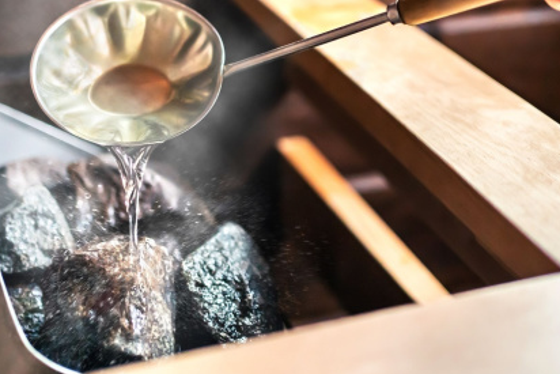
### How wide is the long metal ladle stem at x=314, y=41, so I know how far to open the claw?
6 mm

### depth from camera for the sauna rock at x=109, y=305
662 mm

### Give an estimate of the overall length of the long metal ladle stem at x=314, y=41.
90 mm

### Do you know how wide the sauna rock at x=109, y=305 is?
73 mm

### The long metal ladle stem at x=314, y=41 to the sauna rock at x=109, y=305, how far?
167 mm

